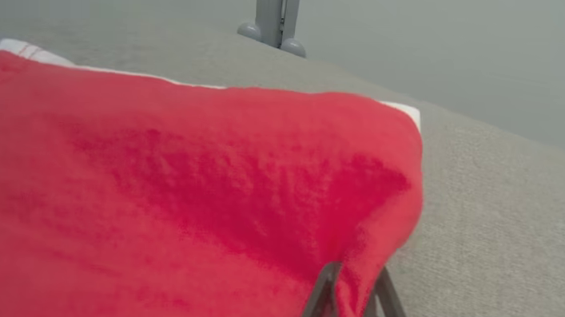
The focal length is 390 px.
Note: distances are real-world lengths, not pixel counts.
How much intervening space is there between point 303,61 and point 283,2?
1.175 feet

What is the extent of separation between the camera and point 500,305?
152 millimetres

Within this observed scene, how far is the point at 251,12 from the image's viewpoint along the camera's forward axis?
0.662 m

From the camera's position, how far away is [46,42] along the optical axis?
259mm

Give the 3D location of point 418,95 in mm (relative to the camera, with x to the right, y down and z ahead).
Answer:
(212, -99, 624)

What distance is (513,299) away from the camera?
155mm

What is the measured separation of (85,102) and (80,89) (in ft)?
0.034

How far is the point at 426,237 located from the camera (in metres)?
0.177

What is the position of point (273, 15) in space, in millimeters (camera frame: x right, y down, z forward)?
(-10, -212, 659)

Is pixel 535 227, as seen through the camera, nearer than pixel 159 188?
No

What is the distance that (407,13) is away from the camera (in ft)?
1.873

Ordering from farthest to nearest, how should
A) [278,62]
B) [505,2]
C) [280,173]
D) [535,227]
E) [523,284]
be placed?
[505,2] → [278,62] → [535,227] → [523,284] → [280,173]

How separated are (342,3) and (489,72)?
0.231m

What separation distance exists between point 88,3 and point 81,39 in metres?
0.066

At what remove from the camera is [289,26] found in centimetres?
65.4

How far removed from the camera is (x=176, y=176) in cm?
12.5

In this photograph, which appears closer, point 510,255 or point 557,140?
point 510,255
